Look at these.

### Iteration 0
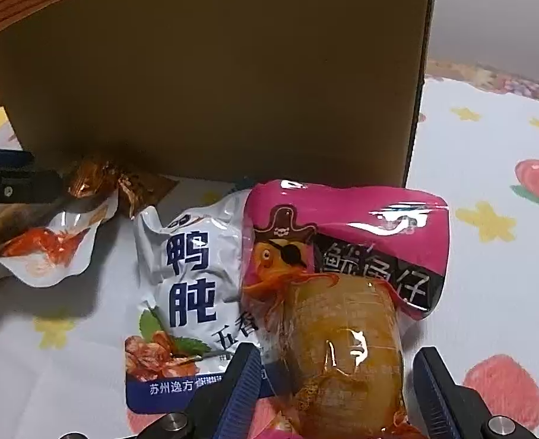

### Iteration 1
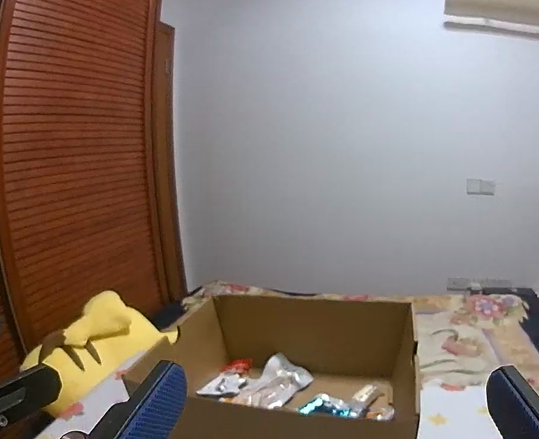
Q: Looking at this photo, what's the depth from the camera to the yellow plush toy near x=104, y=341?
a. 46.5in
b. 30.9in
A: b
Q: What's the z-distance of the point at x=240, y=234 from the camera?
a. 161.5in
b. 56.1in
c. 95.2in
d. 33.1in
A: c
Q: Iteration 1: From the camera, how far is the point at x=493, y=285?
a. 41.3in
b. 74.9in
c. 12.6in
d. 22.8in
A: b
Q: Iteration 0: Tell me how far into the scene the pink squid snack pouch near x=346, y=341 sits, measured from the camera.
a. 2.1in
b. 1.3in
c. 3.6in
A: c
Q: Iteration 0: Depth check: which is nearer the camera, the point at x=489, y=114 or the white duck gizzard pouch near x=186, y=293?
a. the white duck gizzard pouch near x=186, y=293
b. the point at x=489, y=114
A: a
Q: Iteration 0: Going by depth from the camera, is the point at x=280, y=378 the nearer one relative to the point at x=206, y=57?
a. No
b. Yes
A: b
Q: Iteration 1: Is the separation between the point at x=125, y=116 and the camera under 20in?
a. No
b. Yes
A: a
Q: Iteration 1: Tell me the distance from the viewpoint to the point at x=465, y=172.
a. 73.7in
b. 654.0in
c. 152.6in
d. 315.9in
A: a
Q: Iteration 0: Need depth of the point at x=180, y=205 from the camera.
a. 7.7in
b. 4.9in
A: a
